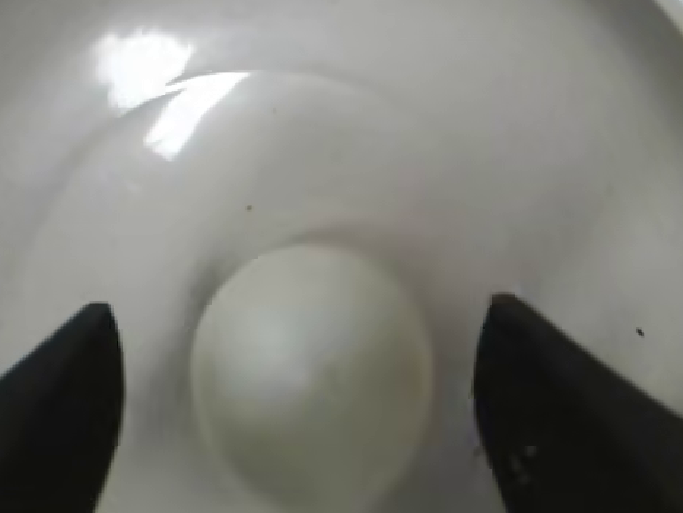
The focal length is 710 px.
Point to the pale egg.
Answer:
(313, 374)

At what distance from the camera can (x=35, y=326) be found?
0.15m

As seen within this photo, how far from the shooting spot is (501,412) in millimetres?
113

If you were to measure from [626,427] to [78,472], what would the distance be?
7.1 centimetres

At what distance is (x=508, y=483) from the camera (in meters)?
0.11

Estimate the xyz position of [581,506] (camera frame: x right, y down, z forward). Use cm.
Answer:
(2.8, 2.9, 8.9)

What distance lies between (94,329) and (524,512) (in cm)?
6.7

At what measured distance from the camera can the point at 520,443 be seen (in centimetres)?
10.7

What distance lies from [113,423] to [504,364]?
6.2 cm

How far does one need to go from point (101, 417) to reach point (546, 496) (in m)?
0.07

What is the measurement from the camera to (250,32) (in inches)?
5.87

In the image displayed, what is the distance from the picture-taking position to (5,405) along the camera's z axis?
85 mm

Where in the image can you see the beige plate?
(15, 177)

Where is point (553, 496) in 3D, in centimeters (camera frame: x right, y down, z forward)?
(2.7, 3.1, 9.7)

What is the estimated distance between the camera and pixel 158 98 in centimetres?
15.2

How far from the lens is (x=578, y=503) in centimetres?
8.9
